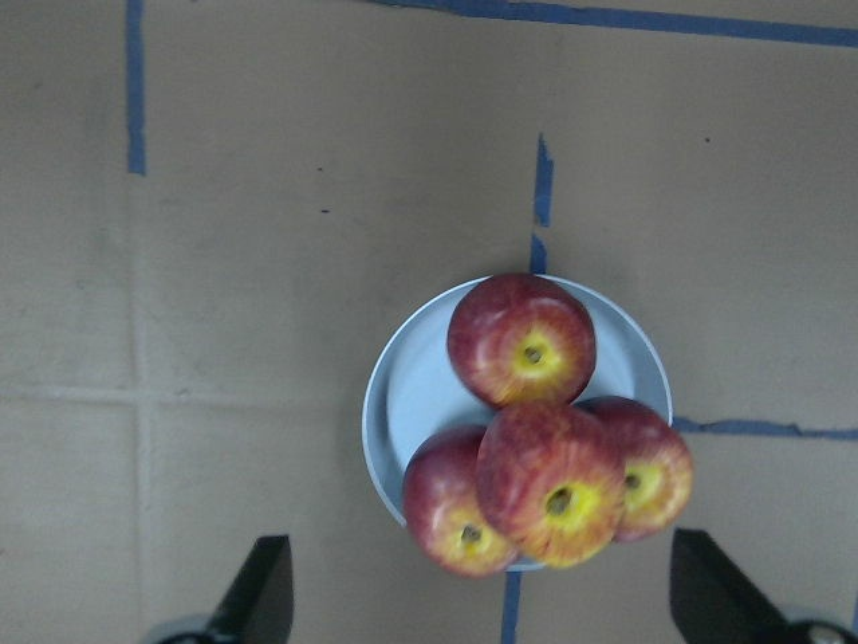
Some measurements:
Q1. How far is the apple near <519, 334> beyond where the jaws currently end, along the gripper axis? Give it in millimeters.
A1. 148 mm in the pointing direction.

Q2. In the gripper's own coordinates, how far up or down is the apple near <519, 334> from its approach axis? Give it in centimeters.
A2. It's 3.7 cm up in the gripper's frame.

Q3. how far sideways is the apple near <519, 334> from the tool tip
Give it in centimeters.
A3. 2.9 cm to the right or so.

